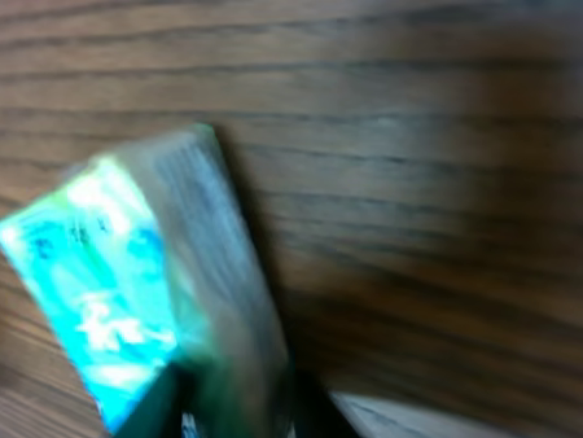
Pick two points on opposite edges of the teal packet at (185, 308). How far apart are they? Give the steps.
Real span ≈ 4.8 cm
Edges: (65, 350), (264, 281)
Span in pixels = √((264 − 65)² + (350 − 281)²) = 211 px
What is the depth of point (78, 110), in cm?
10.4
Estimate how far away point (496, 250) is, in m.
0.076
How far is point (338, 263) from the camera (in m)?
0.089
